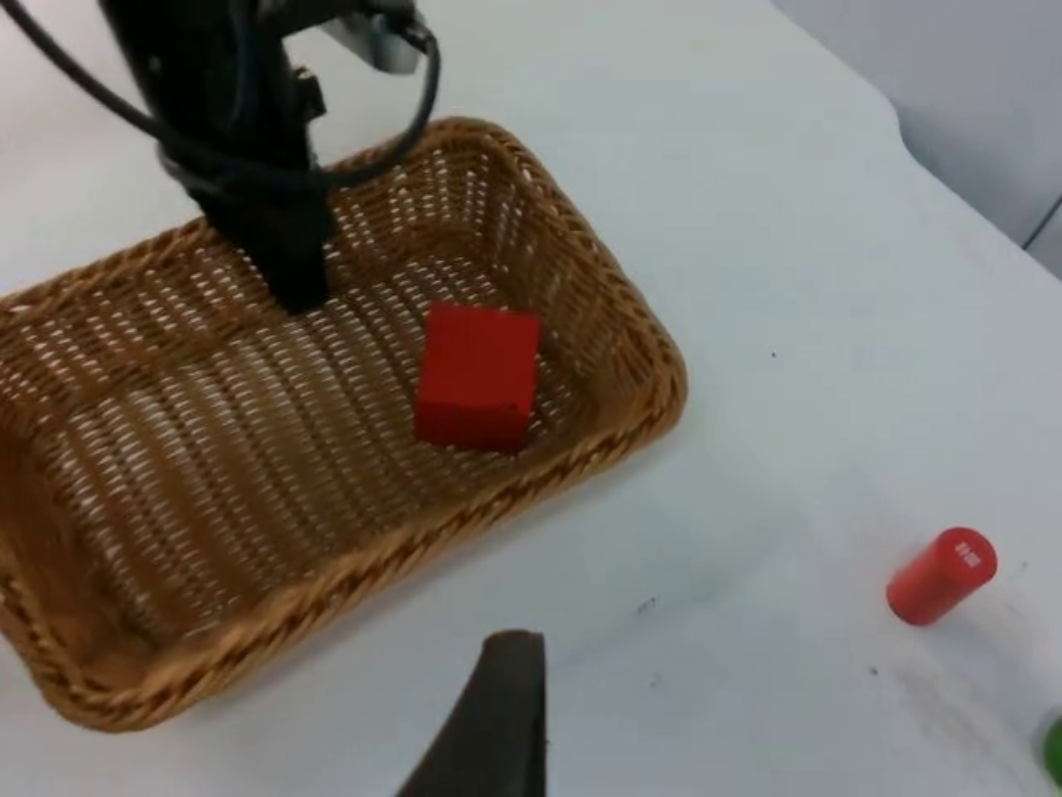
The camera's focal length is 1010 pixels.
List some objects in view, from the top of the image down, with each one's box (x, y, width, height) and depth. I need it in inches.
brown wicker basket: [0, 120, 685, 611], 20.0 in
red cube: [415, 304, 124, 148], 18.9 in
red cylinder: [886, 528, 111, 98], 18.1 in
green object: [1042, 717, 20, 70], 18.2 in

